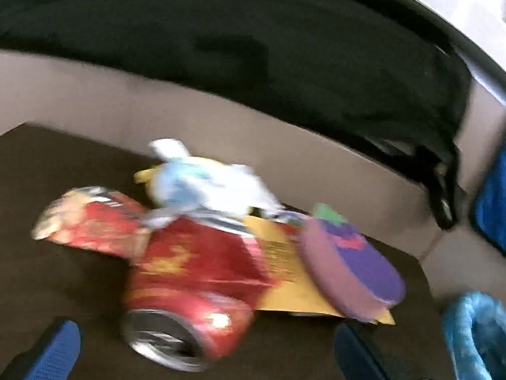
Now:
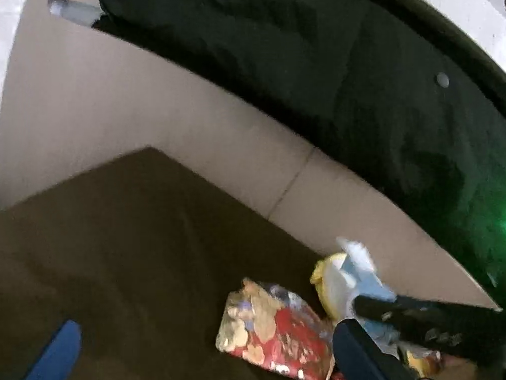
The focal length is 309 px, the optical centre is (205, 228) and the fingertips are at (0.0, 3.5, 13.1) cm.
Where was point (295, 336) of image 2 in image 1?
[102, 220]
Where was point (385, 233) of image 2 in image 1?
[224, 123]
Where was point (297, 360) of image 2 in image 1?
[101, 237]
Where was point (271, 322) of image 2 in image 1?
[80, 212]
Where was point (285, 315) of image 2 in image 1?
[94, 206]
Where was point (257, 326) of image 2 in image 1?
[67, 217]
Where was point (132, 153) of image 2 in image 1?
[6, 132]
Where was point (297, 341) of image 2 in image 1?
[104, 223]
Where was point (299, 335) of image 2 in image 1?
[106, 219]
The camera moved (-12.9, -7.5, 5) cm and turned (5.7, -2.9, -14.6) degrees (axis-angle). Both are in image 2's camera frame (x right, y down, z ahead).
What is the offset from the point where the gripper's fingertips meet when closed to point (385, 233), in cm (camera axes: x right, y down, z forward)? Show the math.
Same point in image 1: (224, 123)
Lens distortion: too large to triangulate
Depth by eye ≈ 28.6 cm
Right of the camera ≈ 19.0 cm
Down from the camera ≈ 0.5 cm
From the fingertips = (right, down, depth) - fingertips = (19.0, 0.5, 28.6) - (0.0, 3.5, 13.1) = (19.0, -3.0, 15.5) cm
Would closing now pinch that exact spot? no
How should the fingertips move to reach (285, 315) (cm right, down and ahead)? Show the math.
Same point in image 1: (94, 206)
Lens distortion: small
Corrected for the turn = (94, 206) rotated by (-5.7, 2.9, 14.6) degrees = (117, 212)
Parallax in x = 117 - 285 = -168 px
Pixels from centre = 117 - 205 = -88 px
Depth = (focal length * move right - pixels from centre * move ahead) / parallax = (309 * (-12.9) - (-88) * 5) / (-168) = (-3986.1 - (-440)) / (-168) = -3546.1 / (-168) = 21.1 cm
Right of the camera ≈ 5.7 cm
Down from the camera ≈ 6.2 cm
From the fingertips = (right, down, depth) - fingertips = (5.7, 6.2, 21.1) - (0.0, 3.5, 13.1) = (5.7, 2.7, 8.0) cm
Would closing now pinch that exact spot? no
